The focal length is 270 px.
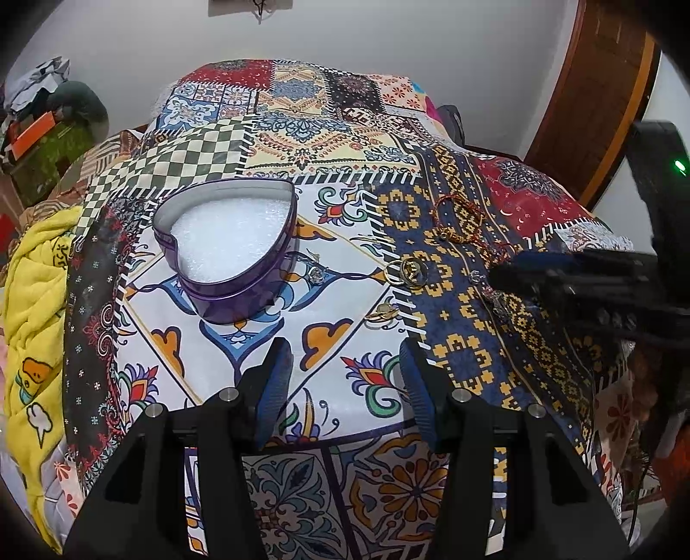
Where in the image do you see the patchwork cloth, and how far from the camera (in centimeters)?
(336, 125), 27.2 centimeters

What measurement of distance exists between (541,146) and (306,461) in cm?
230.4

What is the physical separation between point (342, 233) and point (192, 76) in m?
0.631

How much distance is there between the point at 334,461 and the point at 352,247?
0.139 m

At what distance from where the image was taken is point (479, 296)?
0.595ft

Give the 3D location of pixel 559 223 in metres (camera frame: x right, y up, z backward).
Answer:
(0.228, 0.058, -0.210)

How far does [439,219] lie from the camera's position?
23.6 centimetres

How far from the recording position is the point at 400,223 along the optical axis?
0.737ft

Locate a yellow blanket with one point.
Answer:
(34, 301)

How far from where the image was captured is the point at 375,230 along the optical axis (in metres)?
0.212

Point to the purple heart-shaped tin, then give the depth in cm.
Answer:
(228, 241), 14.9 cm

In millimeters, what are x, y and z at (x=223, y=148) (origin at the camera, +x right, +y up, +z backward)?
(-124, 131, -225)

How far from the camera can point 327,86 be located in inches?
21.48

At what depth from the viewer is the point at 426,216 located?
233 millimetres

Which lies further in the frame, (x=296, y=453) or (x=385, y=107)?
(x=385, y=107)

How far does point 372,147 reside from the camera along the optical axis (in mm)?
262

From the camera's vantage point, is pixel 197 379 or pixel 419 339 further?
pixel 419 339

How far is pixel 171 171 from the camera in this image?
0.656 feet

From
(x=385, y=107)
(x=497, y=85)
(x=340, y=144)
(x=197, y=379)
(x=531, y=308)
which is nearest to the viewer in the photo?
(x=197, y=379)

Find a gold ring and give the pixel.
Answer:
[407,271]

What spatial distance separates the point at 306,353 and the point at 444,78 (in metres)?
1.767
